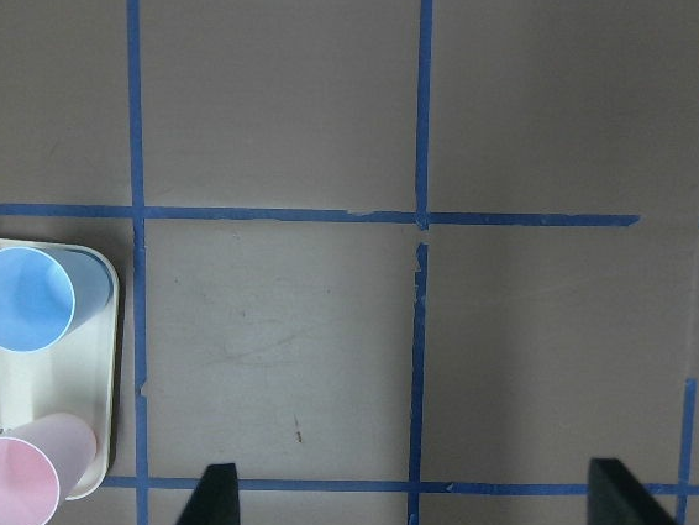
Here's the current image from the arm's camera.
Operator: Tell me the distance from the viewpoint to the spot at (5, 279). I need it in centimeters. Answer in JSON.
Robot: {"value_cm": 44.2}
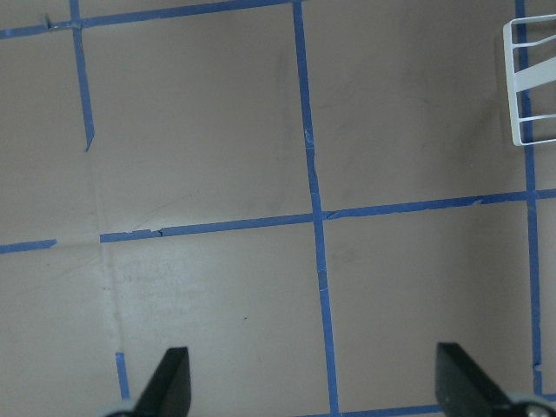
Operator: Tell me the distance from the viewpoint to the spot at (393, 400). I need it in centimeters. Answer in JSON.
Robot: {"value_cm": 47.3}
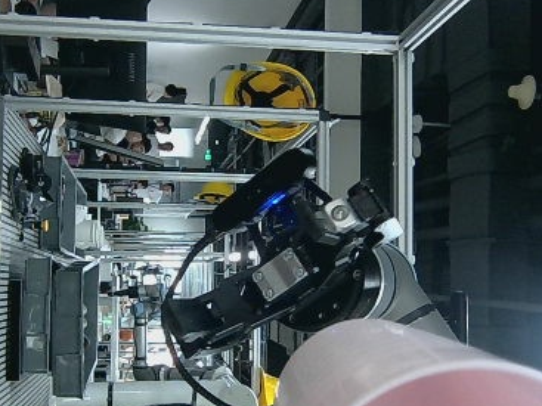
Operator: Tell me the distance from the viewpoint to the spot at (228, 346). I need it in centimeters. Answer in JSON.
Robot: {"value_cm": 42.0}
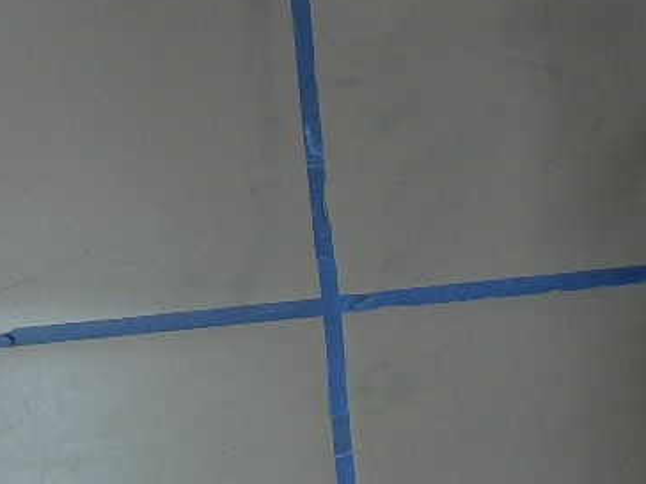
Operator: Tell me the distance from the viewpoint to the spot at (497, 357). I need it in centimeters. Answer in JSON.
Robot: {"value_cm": 46.1}
